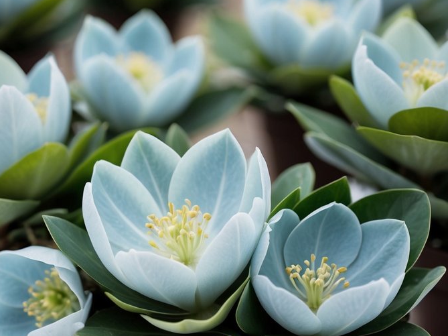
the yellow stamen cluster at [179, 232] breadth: 2.9 centimetres
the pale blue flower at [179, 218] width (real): 8.9 centimetres
